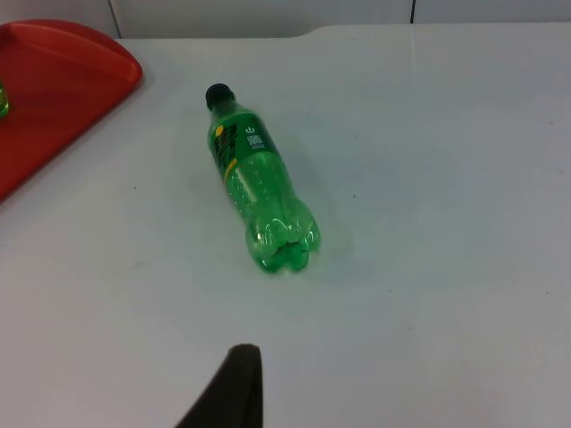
how about pixel 77,203, is it farther than 110 cm from the camera
(yes/no) no
how about pixel 265,154, is it farther than 34 cm from the camera
(yes/no) yes
how about pixel 242,152, is it farther than 67 cm from the camera
(yes/no) no
how about pixel 556,351, is it farther than 90 cm from the camera
(yes/no) no
